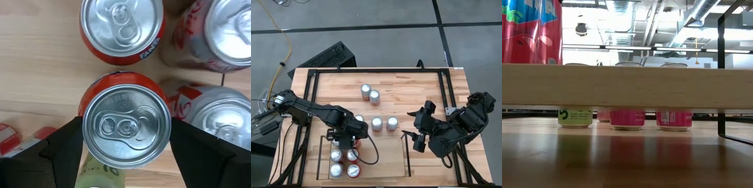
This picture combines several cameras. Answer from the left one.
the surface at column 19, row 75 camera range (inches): 9.7
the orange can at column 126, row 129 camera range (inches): 4.3
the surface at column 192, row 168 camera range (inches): 3.2
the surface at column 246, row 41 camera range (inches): 4.5
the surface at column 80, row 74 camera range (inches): 9.6
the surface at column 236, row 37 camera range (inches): 4.5
